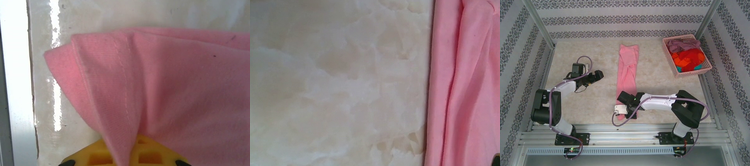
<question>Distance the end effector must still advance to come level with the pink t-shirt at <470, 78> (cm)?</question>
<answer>15.2</answer>
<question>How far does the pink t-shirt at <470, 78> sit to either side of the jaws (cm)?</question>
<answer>right by 10.4</answer>
